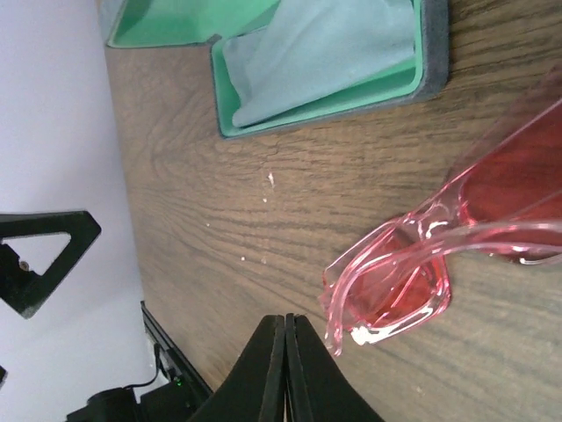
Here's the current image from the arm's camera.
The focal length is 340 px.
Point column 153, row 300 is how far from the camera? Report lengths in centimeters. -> 61.6 cm
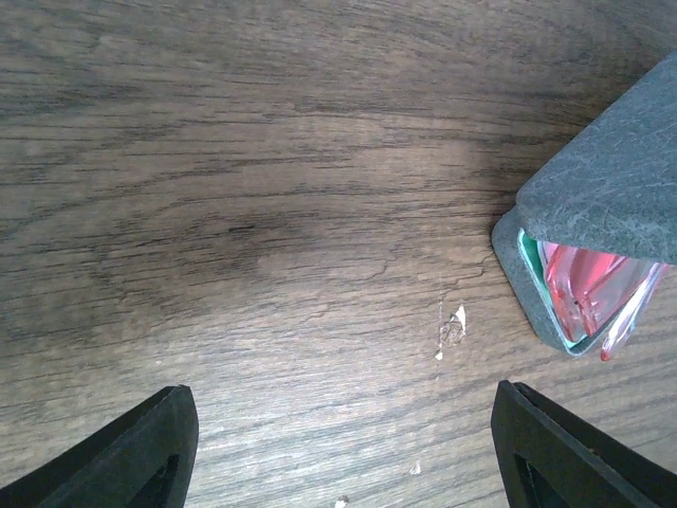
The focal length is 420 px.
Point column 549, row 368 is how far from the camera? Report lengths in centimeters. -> 19.0 cm
